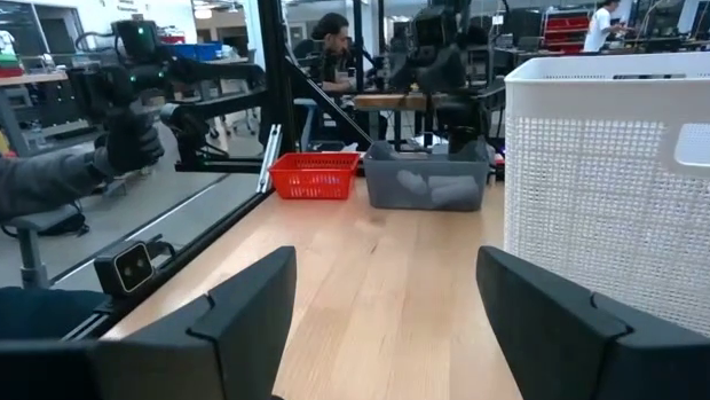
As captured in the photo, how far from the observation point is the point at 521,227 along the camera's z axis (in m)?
0.31

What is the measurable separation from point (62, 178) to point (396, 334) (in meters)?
0.50

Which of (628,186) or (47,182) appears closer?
(628,186)

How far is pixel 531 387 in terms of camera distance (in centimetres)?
8.0

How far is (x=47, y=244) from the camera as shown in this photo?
7.818 feet

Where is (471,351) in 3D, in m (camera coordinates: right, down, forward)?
(0.099, 0.129, 0.314)

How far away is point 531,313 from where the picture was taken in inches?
3.10

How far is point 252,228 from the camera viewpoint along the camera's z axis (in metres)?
0.55

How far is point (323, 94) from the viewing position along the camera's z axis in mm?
709

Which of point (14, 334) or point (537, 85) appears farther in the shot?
point (14, 334)

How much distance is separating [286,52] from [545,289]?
69.8 cm

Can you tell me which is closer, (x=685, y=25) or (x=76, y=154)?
(x=76, y=154)

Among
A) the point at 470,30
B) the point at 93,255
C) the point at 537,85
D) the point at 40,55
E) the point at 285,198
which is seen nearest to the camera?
the point at 537,85

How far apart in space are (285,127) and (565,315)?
0.71 metres

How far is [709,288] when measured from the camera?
283 millimetres

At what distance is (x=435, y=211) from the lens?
57.0 centimetres

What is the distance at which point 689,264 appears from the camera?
0.28 meters

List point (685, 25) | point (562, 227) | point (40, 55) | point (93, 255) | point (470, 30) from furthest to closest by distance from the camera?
point (685, 25), point (40, 55), point (93, 255), point (470, 30), point (562, 227)

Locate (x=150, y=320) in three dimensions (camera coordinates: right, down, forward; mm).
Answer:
(-205, 121, 372)

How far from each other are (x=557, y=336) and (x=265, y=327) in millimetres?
59

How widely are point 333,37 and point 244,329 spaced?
2221 mm

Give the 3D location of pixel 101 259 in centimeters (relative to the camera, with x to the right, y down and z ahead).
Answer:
(-25.9, 6.1, 37.8)

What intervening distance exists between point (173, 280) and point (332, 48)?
1917 mm
